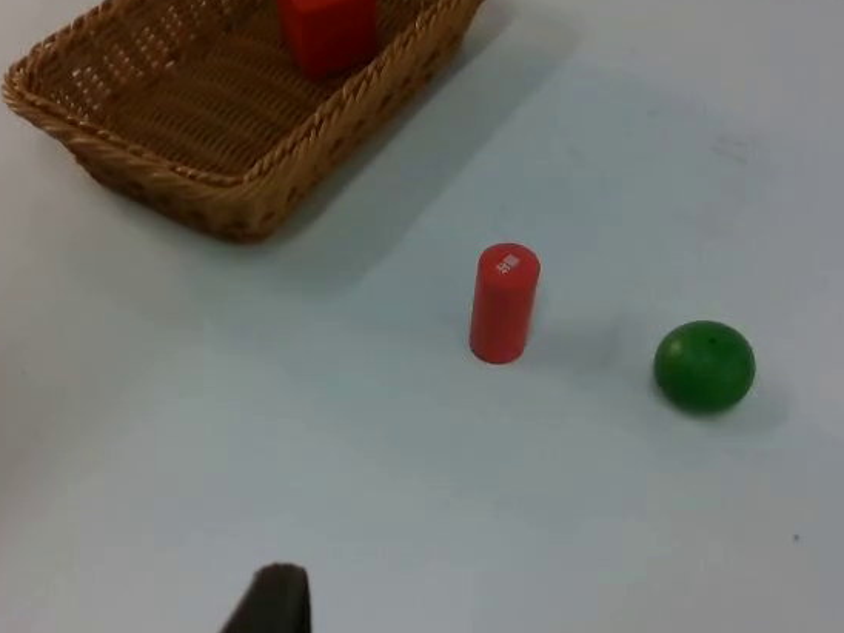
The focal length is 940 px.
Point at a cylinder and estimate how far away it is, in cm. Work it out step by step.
Location: (501, 304)
Endpoints: (473, 299), (531, 308)
Apparent span = sqrt((531 - 473)^2 + (308 - 299)^2) = 59 px
True span ≈ 2.7 cm
Depth = focal length * true span / apparent span = 940 * 2.7 / 59 = 43.0 cm
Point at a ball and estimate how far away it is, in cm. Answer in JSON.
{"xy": [704, 367], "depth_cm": 42.3}
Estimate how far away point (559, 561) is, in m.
0.410
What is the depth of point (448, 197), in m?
0.547
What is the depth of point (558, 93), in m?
0.598
